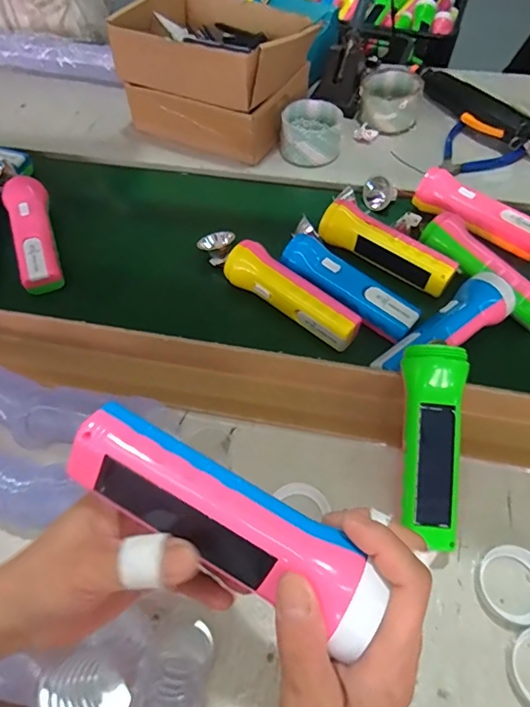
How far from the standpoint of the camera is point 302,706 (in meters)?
0.20

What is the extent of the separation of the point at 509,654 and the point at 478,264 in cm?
35.9

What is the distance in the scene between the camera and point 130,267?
611mm

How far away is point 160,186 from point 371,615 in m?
0.60

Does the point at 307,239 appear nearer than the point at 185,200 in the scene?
Yes

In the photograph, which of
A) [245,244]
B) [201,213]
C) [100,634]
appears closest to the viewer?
[100,634]

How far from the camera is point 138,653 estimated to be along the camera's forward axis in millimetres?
354

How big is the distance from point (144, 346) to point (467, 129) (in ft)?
1.86

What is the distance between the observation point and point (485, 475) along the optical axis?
1.362 feet

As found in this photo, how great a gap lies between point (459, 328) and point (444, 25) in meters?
1.11

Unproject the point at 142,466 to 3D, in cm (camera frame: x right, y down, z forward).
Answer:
(-5.8, 5.3, 22.6)

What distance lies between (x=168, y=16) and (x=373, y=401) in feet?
2.08

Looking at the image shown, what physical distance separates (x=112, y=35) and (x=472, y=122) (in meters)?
0.50

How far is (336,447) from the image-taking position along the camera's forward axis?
1.434 feet

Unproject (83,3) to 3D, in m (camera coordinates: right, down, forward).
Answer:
(-0.349, -0.672, 0.921)

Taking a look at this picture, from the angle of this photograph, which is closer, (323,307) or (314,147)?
(323,307)

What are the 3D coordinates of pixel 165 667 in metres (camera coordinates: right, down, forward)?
(-0.072, 0.229, 0.350)

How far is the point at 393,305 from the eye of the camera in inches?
19.46

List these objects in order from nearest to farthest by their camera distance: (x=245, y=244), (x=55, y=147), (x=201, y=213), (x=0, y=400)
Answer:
(x=0, y=400) < (x=245, y=244) < (x=201, y=213) < (x=55, y=147)

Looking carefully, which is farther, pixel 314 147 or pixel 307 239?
pixel 314 147

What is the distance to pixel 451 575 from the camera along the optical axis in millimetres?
378

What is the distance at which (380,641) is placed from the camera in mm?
200

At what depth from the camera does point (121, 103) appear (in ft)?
2.45
